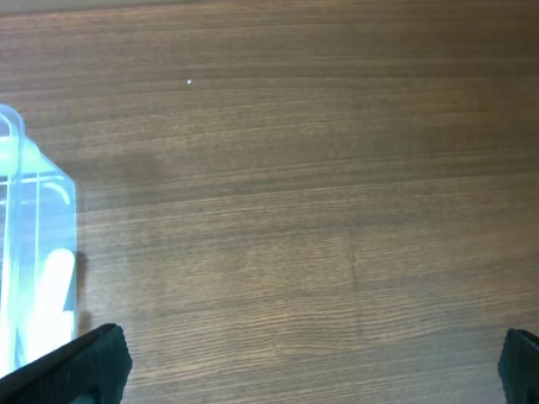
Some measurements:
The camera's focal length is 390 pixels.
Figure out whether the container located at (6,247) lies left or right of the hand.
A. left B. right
A.
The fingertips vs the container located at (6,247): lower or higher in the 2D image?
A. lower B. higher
A.
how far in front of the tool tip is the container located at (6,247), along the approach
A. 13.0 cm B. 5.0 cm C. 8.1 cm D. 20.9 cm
A.
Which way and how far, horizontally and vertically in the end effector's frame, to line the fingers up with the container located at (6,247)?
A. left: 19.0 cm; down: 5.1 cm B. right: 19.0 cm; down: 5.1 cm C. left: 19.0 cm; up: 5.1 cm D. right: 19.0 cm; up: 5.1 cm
A.
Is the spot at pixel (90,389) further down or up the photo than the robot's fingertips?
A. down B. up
A.
